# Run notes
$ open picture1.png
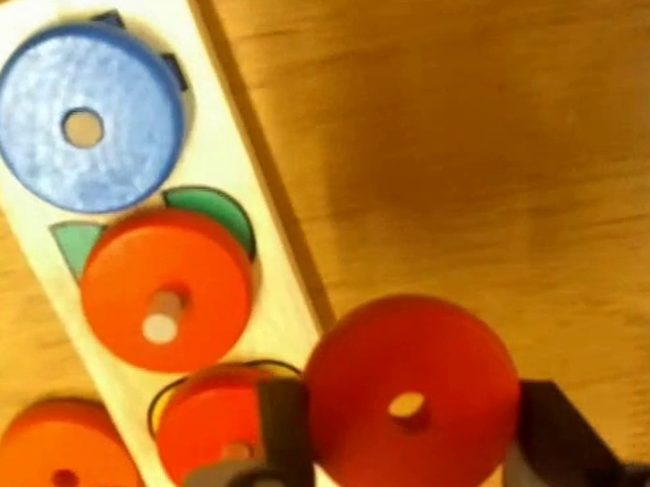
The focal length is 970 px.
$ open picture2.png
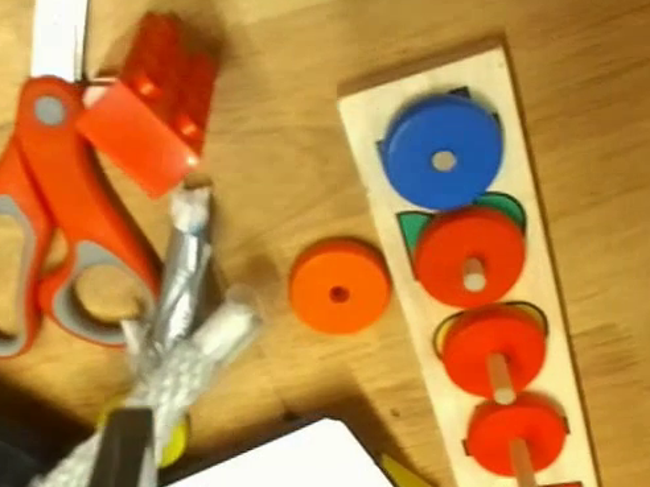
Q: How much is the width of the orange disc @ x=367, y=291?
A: 37 millimeters
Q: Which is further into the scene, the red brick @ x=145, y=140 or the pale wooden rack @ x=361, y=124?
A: That's the pale wooden rack.
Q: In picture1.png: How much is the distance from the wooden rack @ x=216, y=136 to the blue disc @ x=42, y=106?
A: Best guess: 34 millimeters.
